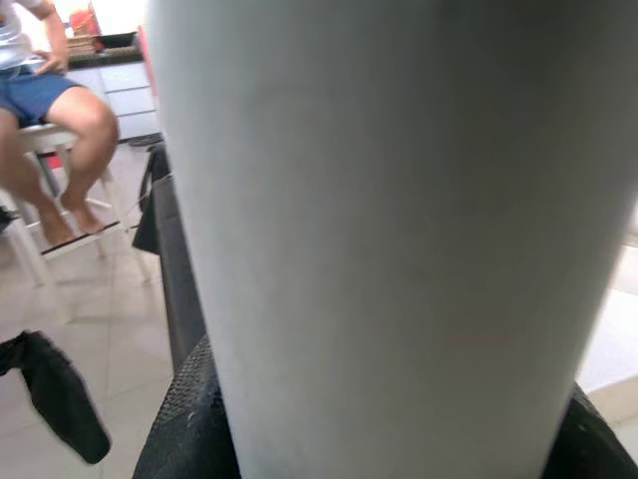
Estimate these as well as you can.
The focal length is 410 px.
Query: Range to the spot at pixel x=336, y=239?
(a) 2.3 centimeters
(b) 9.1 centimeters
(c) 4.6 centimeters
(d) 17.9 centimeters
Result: c
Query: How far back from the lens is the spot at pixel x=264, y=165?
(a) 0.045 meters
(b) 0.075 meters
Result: a
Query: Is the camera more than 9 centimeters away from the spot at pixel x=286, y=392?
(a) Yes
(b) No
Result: b
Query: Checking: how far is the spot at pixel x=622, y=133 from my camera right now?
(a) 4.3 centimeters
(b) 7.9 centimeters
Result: a
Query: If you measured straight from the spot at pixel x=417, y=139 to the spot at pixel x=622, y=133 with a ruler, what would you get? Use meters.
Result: 0.023 meters.
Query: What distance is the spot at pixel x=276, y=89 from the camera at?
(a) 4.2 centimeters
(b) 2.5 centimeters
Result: a
